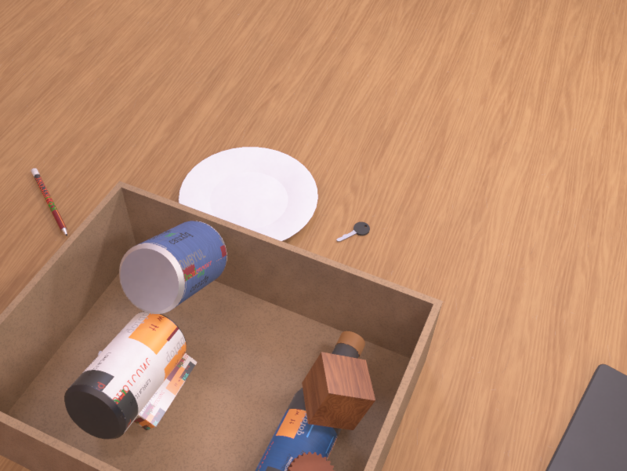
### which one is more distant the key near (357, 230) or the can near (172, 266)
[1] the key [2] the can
[1]

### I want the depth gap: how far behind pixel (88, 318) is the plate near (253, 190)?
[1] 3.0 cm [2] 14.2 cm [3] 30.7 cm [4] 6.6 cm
[2]

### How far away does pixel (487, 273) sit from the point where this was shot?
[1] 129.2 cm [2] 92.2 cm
[2]

